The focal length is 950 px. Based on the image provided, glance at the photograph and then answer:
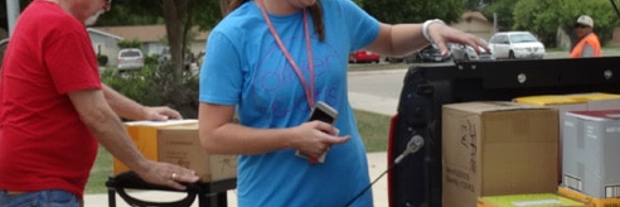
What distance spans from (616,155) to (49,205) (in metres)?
1.79

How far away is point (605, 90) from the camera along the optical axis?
9.93 feet

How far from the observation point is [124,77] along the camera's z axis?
18.3m

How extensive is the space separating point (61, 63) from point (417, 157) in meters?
1.16

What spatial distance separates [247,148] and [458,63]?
67 cm

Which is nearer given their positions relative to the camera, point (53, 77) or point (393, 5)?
point (53, 77)

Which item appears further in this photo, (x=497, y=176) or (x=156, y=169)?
(x=156, y=169)

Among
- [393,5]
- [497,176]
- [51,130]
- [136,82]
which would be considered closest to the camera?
[497,176]

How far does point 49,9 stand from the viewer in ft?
9.99

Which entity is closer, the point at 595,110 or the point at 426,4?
the point at 595,110

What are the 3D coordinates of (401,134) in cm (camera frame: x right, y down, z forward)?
(27, 9, 282)

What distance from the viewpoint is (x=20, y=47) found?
10.1 ft

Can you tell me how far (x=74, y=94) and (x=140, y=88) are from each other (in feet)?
44.5

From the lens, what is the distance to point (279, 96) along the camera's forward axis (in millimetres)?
2731

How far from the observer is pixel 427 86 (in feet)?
9.16

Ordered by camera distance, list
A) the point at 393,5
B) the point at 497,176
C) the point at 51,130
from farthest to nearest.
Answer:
the point at 393,5
the point at 51,130
the point at 497,176

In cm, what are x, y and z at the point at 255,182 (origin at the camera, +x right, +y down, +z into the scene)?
(-17, 24, 290)

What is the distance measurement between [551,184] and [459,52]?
0.93 metres

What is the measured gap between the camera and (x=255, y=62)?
2719 mm

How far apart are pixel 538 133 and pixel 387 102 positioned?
18043mm

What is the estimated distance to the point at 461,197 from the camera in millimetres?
2744

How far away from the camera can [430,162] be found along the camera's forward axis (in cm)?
283

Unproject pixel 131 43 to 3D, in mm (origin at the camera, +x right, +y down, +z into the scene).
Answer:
(-13723, -4594, 72243)
